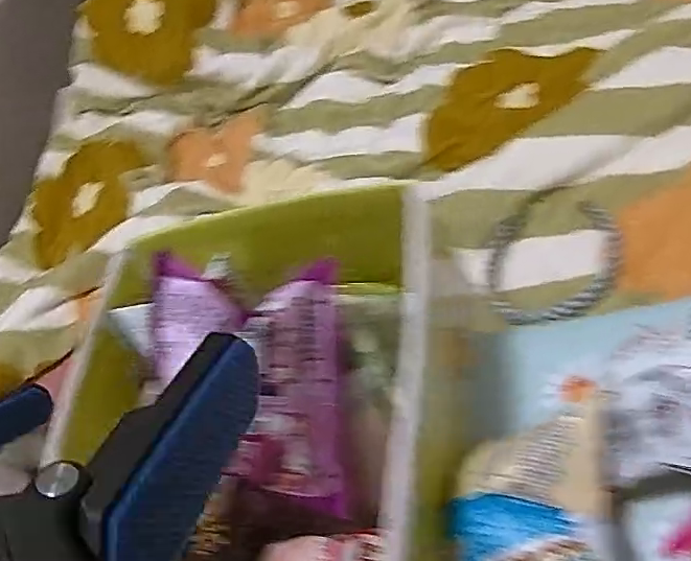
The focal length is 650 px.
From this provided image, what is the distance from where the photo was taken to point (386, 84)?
98.6cm

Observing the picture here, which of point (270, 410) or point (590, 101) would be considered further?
point (590, 101)

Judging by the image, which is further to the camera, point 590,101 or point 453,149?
point 453,149

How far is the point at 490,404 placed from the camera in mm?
405

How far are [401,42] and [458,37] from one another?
100 mm

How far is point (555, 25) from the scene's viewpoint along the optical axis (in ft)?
2.821

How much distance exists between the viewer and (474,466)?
313mm

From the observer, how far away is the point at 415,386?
301mm

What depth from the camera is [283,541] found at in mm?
349

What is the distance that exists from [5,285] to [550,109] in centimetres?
94.5

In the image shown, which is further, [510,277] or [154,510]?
[510,277]

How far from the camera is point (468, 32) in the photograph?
955mm

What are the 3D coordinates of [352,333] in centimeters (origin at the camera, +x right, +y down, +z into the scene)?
(0.4, 3.1, 37.7)

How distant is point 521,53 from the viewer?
0.859 m

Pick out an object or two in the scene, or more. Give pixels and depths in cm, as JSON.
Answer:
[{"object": "striped flower blanket", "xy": [628, 75], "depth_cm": 69.9}]

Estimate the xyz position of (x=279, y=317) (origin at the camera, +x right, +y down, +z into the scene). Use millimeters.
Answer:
(-35, 20, 336)

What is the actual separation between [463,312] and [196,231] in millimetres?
200

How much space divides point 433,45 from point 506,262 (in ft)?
1.550
